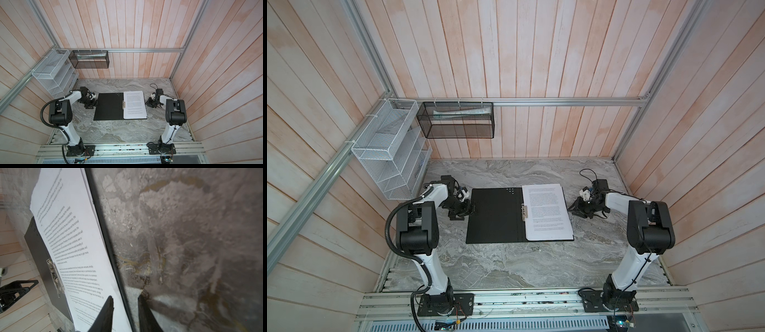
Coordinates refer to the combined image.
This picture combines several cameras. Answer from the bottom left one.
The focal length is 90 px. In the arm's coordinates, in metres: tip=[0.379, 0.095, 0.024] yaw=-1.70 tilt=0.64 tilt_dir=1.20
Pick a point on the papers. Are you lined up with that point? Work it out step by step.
Papers: at (68, 239)
Spot straight below the gripper: (130, 293)
Gap right in the picture ≈ -0.108 m
Gap up in the picture ≈ 0.045 m
Picture right, in the arm's axes = (cos(yaw), sin(yaw)) = (cos(-1.70), sin(-1.70)) = (-0.129, -0.992)
Picture up, in the arm's axes = (-sin(yaw), cos(yaw)) = (0.992, -0.129)
Move = gap right × picture right + gap up × picture up = -0.108 × (-0.129, -0.992) + 0.045 × (0.992, -0.129) = (0.059, 0.101) m
New position = tip + move = (0.379, 0.095) + (0.059, 0.101) = (0.438, 0.196) m
Distance to move = √(0.059² + 0.101²) = 0.117 m
Lined up (within 0.02 m)? 0.117 ≥ 0.02, so no
